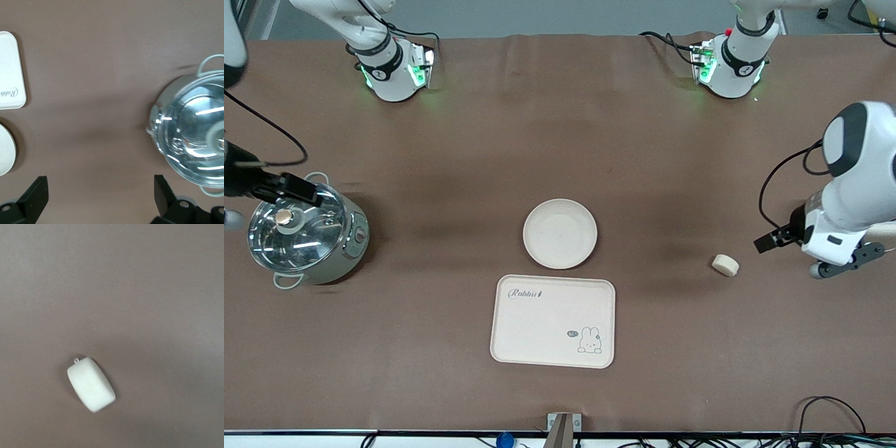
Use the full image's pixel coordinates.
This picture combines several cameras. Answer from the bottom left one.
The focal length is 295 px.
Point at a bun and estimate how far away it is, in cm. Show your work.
Location: (91, 384)
Opposite edges: (75, 391), (104, 374)
Apparent size = √((104 − 75)² + (391 − 374)²) = 34 px
True size ≈ 4.0 cm
Depth = focal length × true size / apparent size = 295 × 4.0 / 34 = 34.7 cm
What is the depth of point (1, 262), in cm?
35.2
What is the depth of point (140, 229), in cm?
34.3
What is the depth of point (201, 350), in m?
0.371
